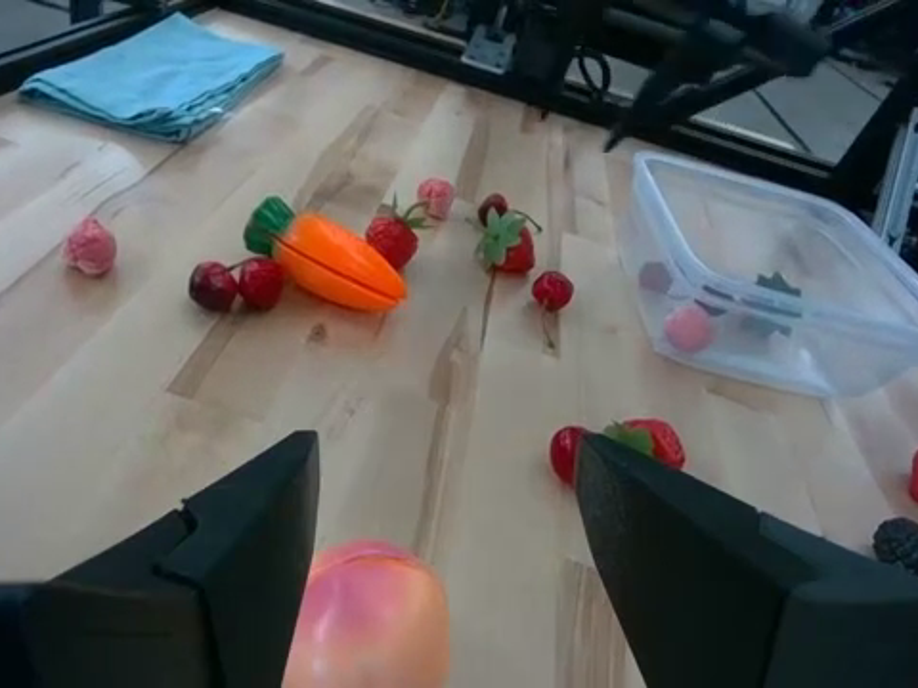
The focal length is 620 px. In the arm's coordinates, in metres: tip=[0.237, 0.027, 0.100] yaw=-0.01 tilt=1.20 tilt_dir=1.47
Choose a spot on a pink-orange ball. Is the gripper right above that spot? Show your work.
Pink-orange ball: pixel (366, 612)
Where the gripper would land: (352, 677)
Gap right in the picture ≈ 0.002 m
Gap up in the picture ≈ 0.017 m
Picture right, in the arm's axes = (cos(yaw), sin(yaw)) = (cos(-0.01), sin(-0.01)) = (1.000, -0.010)
Picture up, in the arm's axes = (-sin(yaw), cos(yaw)) = (0.010, 1.000)
Move = gap right * picture right + gap up * picture up = 0.002 * (1.000, -0.010) + 0.017 * (0.010, 1.000) = (0.002, 0.017) m
Target = tip + move = (0.237, 0.027) + (0.002, 0.017) = (0.239, 0.044) m
Length of the move = sqrt(0.002^2 + 0.017^2) = 0.017 m
Lined up (within 0.02 m)? 0.017 < 0.02, so yes
